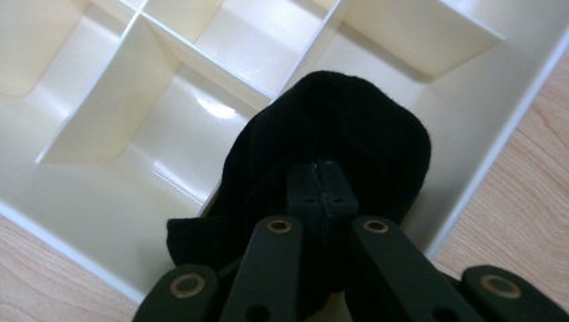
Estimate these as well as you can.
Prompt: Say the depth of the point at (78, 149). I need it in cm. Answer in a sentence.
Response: The point at (78, 149) is at a depth of 11.4 cm.

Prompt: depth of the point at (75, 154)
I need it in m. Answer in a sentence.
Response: From where the picture was taken, the point at (75, 154) is about 0.115 m away.

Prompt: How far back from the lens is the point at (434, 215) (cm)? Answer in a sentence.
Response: Seen from the camera, the point at (434, 215) lies at a depth of 8.1 cm.

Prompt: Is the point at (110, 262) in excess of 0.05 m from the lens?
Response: yes

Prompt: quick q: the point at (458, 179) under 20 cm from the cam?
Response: yes

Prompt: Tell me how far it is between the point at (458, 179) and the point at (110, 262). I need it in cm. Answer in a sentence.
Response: The point at (458, 179) and the point at (110, 262) sit about 9.6 cm from each other.

